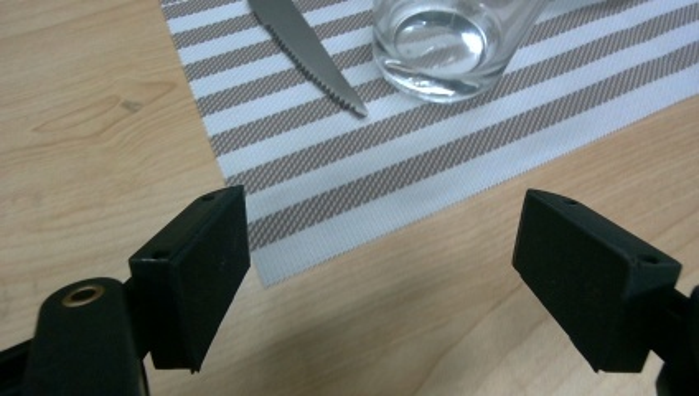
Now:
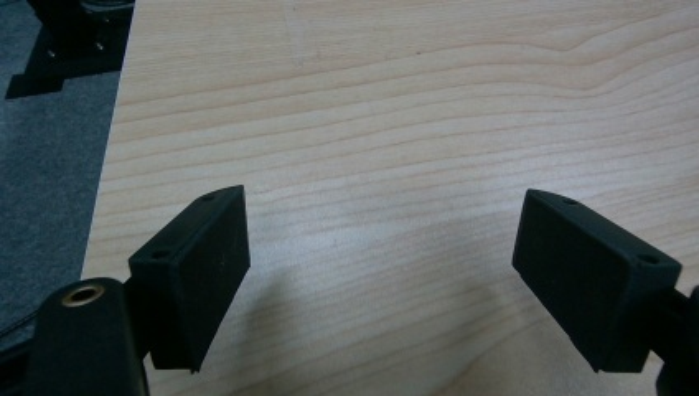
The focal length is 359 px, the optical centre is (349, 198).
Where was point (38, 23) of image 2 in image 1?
out of view
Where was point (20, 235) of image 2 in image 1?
out of view
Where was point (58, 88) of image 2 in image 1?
out of view
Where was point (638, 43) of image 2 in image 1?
[501, 357]
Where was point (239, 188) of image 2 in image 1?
on the gripper
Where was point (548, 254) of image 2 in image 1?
on the gripper
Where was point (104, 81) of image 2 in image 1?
out of view
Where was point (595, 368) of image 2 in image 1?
on the gripper
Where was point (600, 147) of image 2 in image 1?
out of view
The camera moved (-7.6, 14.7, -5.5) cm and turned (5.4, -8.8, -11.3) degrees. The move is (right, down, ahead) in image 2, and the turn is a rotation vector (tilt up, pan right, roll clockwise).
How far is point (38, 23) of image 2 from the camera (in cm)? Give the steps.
Match in image 1: out of view, so can't triangulate
Estimated depth ≈ 125.8 cm
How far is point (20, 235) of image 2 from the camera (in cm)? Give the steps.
Match in image 1: out of view, so can't triangulate
Estimated depth ≈ 84.7 cm
